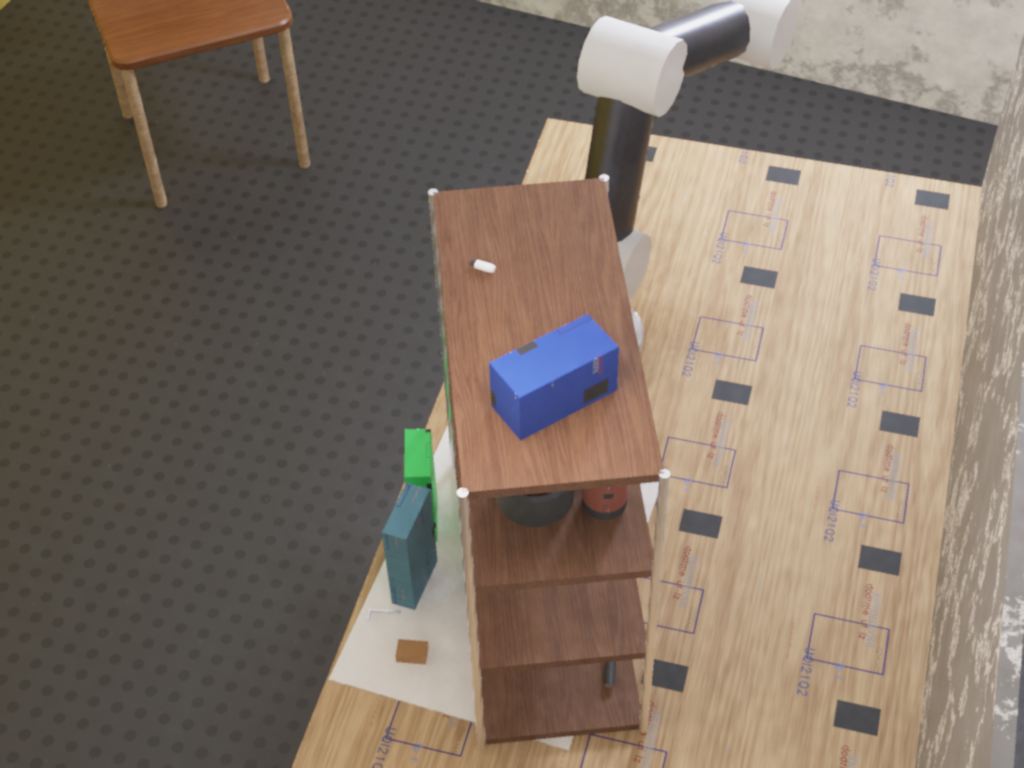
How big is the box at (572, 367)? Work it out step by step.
Actual size ≈ 15.1 cm
Endpoints: (493, 407), (617, 345)
Size in pixels = √((617 - 493)² + (407 - 345)²) = 139 px
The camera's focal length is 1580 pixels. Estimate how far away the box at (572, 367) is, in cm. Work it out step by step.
Depth = focal length · actual size / size in pixels = 1580 · 15.1 / 139 = 171.6 cm
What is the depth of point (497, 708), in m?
2.107
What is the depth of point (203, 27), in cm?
373.9
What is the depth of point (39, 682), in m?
3.119
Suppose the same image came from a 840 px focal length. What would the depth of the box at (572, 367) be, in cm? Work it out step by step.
Depth = focal length · actual size / size in pixels = 840 · 15.1 / 139 = 91.3 cm
